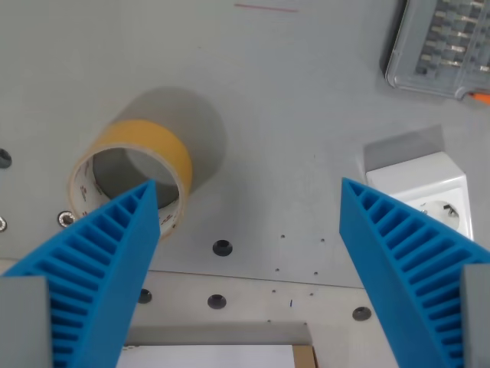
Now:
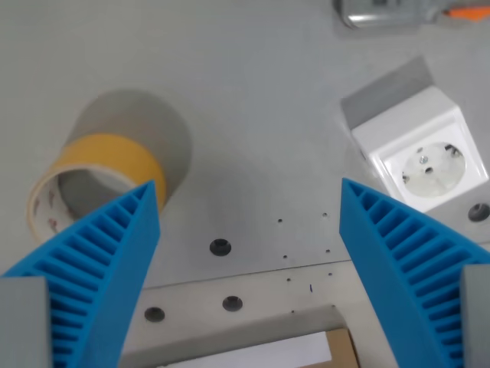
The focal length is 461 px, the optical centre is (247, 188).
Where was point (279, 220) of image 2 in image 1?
[282, 236]
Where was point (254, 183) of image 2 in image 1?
[269, 197]
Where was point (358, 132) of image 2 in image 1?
[372, 175]
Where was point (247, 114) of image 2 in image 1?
[282, 136]
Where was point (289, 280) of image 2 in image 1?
[274, 291]
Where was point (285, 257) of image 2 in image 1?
[277, 270]
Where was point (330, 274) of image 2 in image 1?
[311, 294]
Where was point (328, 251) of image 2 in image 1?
[316, 273]
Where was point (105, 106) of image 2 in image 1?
[160, 97]
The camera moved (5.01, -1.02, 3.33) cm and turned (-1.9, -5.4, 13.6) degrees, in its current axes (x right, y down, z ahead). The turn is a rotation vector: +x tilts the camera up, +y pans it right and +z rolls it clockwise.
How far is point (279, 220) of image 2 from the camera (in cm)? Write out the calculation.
In image 1: (282, 236)
Lens distortion: small
Corrected for the turn = (282, 236) rotated by (1.9, 5.4, -13.6) degrees = (334, 206)
Shift in x = 334 - 279 = 55 px
Pixels from centre = 334 - 247 = 87 px
Depth = (focal length * move right - pixels from centre * move ahead) / shift = (461 * 5.01 - 87 * 3.33) / 55 = (2309.61 - 289.71) / 55 = 2019.9 / 55 = 36.7 cm
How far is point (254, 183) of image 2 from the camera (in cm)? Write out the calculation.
In image 1: (269, 197)
Lens distortion: small
Corrected for the turn = (269, 197) rotated by (1.9, 5.4, -13.6) degrees = (312, 171)
Shift in x = 312 - 254 = 58 px
Pixels from centre = 312 - 247 = 65 px
Depth = (focal length * move right - pixels from centre * move ahead) / shift = (461 * 5.01 - 65 * 3.33) / 58 = (2309.61 - 216.45) / 58 = 2093.16 / 58 = 36.1 cm
